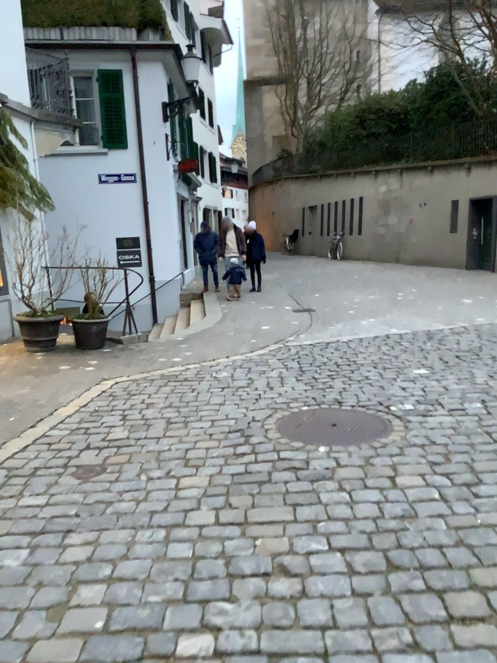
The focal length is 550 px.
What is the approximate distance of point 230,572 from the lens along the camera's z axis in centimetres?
209

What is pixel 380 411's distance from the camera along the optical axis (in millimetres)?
3854

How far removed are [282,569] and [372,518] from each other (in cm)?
54

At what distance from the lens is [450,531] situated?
228 centimetres

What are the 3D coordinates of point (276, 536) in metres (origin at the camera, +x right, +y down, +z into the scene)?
(0.13, 0.90, 2.32)

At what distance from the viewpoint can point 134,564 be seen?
2.17 metres

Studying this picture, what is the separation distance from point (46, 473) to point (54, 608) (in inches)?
48.6

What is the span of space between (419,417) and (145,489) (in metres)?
1.91

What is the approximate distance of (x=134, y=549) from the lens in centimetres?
228

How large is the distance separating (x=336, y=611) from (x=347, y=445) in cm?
146

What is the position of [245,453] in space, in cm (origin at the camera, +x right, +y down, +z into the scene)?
(-1, 76, 324)

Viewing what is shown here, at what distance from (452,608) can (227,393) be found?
2.86m

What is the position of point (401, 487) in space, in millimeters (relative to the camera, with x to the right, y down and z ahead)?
(758, 801, 2693)

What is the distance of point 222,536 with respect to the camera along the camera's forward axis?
234cm

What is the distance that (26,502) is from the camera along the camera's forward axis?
2.74 m

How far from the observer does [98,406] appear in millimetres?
4336

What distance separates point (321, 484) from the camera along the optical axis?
9.10ft
